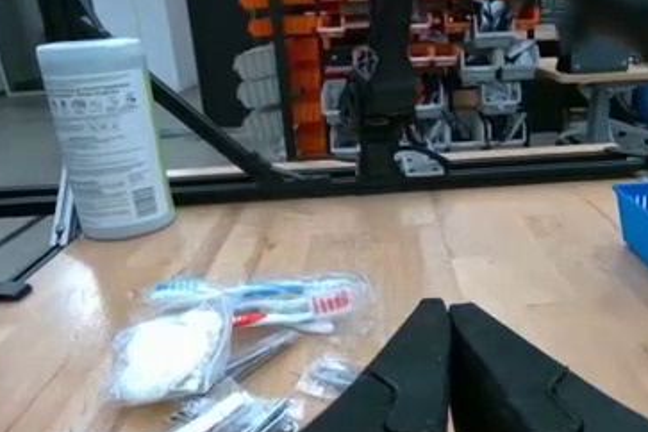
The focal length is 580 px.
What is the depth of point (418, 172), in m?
0.76
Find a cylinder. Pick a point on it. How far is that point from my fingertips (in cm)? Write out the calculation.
Where the fingertips would meet: at (442, 320), depth ≈ 10.9 cm
Cylinder: at (95, 75), depth ≈ 58.1 cm
Ahead = object depth - fingertip depth = 58.1 - 10.9 = 47.2 cm
Right of the fingertips ≈ -30.6 cm
Down from the fingertips ≈ -16.7 cm
Distance = √(ahead² + right² + down²) = √(47.2² + (-30.6)² + (-16.7)²) = 58.7 cm
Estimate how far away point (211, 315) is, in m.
0.40
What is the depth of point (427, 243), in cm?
59.0
